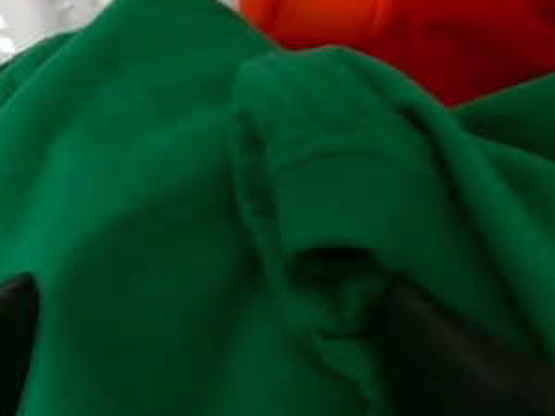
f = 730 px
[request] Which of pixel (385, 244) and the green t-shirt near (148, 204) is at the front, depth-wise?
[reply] Pixel (385, 244).
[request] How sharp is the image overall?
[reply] It is soft and slightly blurry, with little fine detail visible.
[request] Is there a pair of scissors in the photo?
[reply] No, there isn't.
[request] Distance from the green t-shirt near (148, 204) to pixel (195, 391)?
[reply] 4.1 centimeters.
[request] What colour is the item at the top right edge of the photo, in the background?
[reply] Bright orange-red
